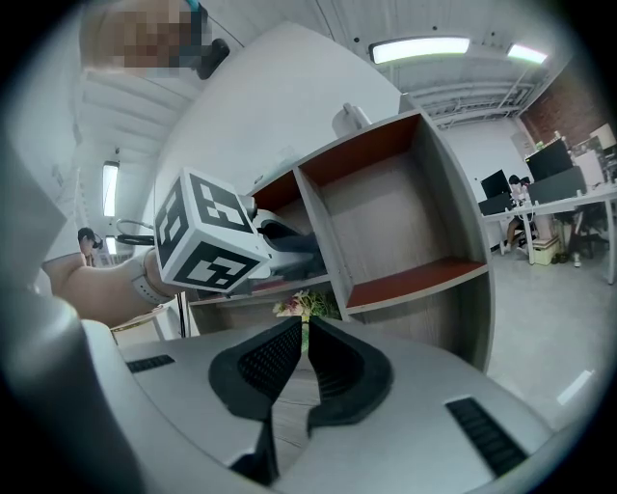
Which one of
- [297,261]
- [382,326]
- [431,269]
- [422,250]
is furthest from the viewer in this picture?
[382,326]

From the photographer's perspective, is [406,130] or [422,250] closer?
[406,130]

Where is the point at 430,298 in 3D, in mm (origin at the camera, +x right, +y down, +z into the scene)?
(291, 127, 273)

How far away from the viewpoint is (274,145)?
42.1 cm

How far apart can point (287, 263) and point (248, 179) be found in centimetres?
42.4

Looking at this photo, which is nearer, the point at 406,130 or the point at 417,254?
the point at 406,130

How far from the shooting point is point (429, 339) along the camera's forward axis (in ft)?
0.887

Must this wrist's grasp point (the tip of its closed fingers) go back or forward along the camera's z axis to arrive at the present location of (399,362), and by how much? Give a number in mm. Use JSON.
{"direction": "back", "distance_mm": 60}

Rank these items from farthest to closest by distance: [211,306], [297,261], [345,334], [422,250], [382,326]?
1. [211,306]
2. [382,326]
3. [422,250]
4. [297,261]
5. [345,334]

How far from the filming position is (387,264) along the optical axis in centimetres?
31.8

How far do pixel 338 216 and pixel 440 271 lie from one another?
25.0 cm

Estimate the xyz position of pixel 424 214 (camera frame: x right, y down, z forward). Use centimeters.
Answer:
(26.6, -6.9, 27.6)

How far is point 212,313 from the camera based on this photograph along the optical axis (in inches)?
21.64

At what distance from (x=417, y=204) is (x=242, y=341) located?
15.23 inches

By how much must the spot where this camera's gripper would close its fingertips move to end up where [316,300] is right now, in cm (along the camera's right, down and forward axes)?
(2.7, 6.9, 20.0)

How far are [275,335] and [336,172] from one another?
336 millimetres

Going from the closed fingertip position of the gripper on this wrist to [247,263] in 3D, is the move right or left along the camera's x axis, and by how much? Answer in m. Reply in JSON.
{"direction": "left", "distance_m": 0.041}

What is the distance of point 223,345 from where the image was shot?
57mm

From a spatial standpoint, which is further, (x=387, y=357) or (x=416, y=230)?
(x=416, y=230)

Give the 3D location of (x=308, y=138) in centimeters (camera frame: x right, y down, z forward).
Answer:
(0.4, -31.2, 37.1)

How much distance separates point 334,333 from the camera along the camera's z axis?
7.7 cm

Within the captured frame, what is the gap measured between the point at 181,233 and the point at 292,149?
284 millimetres

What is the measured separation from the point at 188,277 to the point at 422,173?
1.421 feet

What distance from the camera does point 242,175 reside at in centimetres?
48.0

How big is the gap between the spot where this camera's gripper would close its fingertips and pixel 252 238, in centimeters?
7.0

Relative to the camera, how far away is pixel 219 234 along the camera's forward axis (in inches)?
3.24

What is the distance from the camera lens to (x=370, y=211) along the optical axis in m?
0.327
